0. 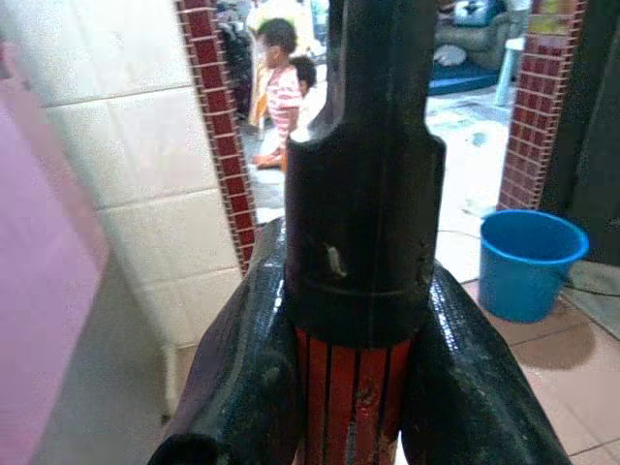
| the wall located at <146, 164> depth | 92.1 centimeters |
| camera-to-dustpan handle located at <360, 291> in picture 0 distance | 5.6 centimeters |
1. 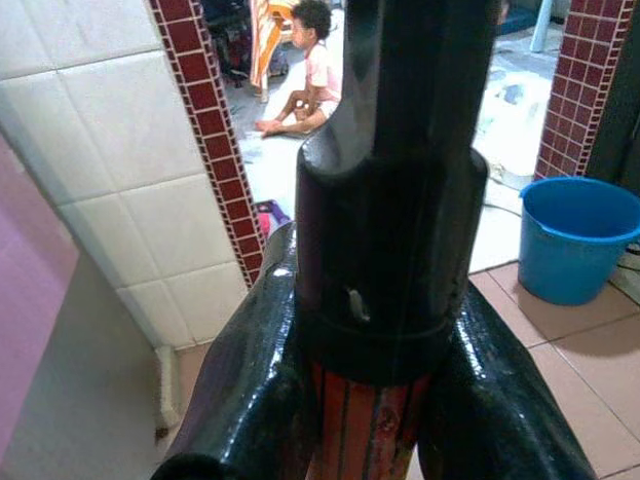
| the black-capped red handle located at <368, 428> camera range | 6.5 centimeters |
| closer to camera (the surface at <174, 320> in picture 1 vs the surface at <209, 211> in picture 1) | The surface at <209, 211> in picture 1 |
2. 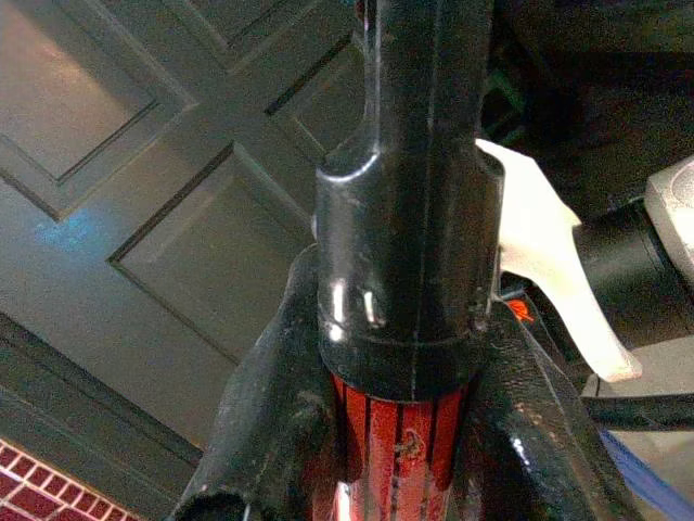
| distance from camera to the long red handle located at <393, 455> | 6.6 centimeters |
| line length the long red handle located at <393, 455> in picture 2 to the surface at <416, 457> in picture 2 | 0.4 centimeters |
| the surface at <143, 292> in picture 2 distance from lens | 63.1 centimeters |
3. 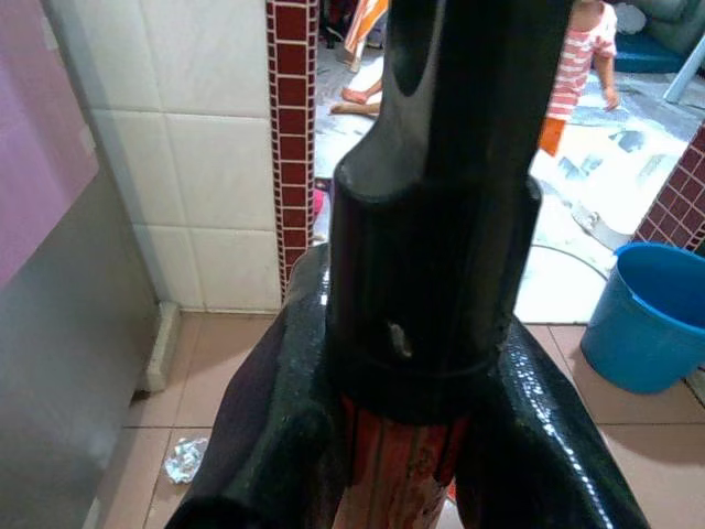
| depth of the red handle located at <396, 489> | 6.9 centimeters |
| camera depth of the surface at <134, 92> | 74.7 centimeters |
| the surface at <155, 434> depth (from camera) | 86.1 centimeters |
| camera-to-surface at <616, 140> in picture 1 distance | 109.8 centimeters |
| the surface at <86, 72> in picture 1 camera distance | 71.5 centimeters |
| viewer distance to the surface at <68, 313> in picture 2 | 58.5 centimeters |
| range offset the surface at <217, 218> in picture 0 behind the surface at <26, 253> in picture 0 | 47.6 centimeters |
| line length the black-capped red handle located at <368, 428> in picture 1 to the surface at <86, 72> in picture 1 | 82.9 centimeters |
